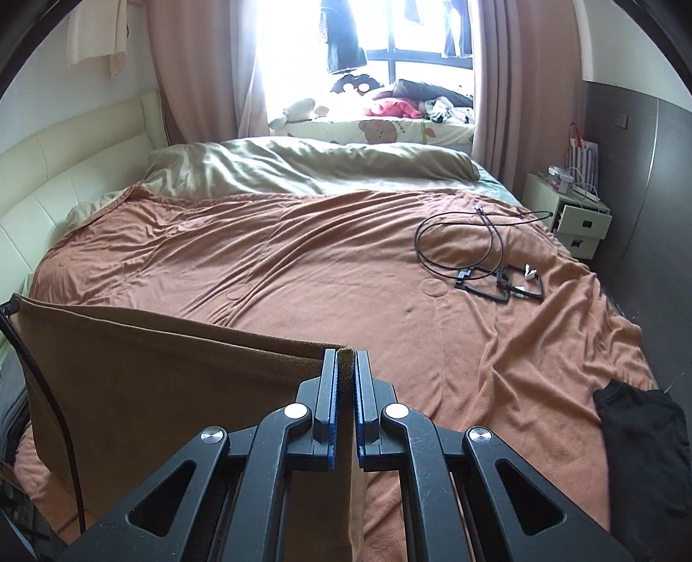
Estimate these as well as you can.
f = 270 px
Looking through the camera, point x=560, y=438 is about 225 millimetres away.
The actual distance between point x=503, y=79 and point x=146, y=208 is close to 1923 millimetres.
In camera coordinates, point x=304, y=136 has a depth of 1405 millimetres.
